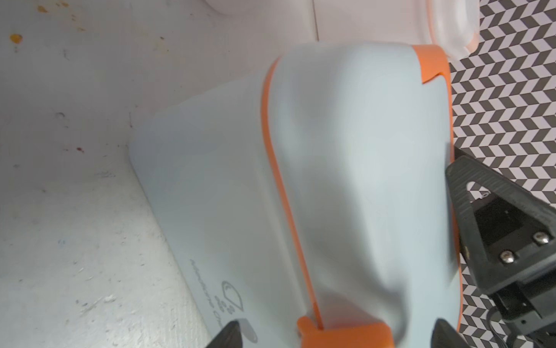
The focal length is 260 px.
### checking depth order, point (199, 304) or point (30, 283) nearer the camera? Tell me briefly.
Between point (199, 304) and point (30, 283), the lens is nearest to point (30, 283).

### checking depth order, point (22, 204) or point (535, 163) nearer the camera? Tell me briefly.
Between point (22, 204) and point (535, 163), the lens is nearest to point (22, 204).

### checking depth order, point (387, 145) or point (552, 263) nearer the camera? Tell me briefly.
Between point (387, 145) and point (552, 263), the lens is nearest to point (387, 145).

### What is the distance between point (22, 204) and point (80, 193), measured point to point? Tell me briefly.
Point (22, 204) and point (80, 193) are 21 mm apart.

